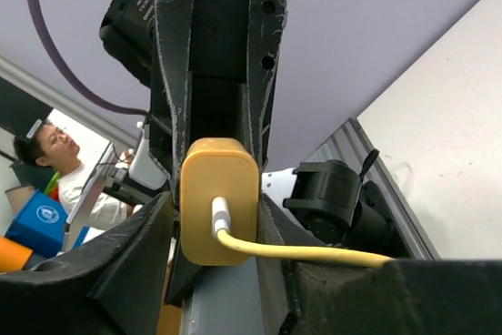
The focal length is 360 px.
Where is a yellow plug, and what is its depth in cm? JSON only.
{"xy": [218, 167], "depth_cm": 12.6}
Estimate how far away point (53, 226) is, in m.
2.297
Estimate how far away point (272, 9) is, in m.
0.203
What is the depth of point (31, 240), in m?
2.234
